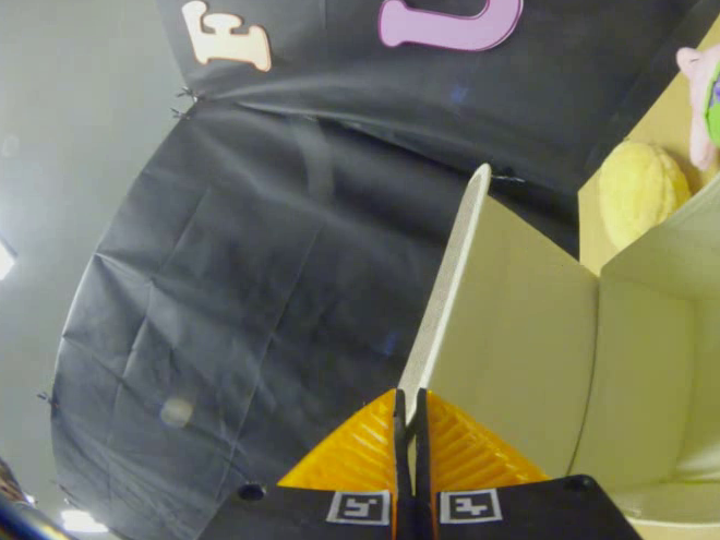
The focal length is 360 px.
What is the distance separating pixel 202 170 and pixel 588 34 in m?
1.10

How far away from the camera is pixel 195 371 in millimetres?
729

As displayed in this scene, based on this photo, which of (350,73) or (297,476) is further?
(350,73)

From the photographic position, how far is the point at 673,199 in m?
0.30

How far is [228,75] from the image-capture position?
41.21 inches

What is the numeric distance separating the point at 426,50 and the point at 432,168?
1.210 feet

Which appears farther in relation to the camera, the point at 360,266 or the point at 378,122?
the point at 378,122

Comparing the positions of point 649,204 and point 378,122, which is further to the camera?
point 378,122

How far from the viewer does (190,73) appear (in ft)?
3.60

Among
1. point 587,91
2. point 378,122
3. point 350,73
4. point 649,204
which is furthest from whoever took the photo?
point 378,122

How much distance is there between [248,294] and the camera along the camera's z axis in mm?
810

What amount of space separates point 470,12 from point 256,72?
2.422 ft

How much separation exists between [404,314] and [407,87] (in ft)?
2.20

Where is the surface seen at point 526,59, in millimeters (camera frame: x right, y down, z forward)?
(347, -534, 595)

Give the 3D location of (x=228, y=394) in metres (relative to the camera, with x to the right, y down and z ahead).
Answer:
(-0.295, 0.310, 0.706)

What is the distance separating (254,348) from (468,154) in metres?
0.82

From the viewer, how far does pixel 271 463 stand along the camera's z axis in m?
0.64

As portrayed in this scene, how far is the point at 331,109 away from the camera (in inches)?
40.59

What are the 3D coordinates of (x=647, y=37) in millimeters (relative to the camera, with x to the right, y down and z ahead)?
(536, -523, 371)

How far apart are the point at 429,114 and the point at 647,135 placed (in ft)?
1.94

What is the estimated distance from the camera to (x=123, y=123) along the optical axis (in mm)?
1106

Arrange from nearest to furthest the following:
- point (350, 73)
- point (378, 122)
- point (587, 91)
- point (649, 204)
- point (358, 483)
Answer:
point (358, 483) < point (649, 204) < point (587, 91) < point (350, 73) < point (378, 122)

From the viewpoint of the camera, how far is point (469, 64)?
682mm
